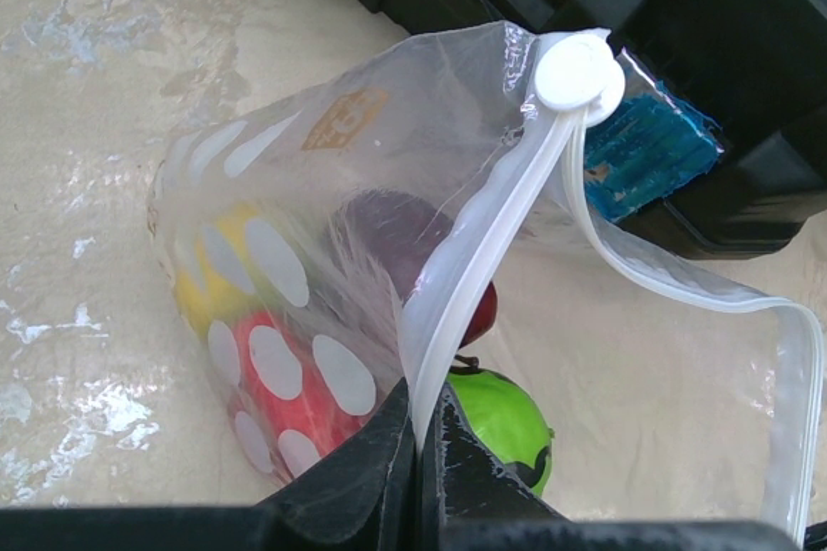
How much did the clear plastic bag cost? Can't tell from the photo.
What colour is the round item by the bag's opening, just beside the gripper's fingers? It is bright green with some black.
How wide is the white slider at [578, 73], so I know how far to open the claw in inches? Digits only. 0.6
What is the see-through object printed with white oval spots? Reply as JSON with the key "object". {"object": "plastic zip bag"}
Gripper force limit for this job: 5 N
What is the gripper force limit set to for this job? 5 N
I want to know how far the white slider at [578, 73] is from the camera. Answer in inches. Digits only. 4.5
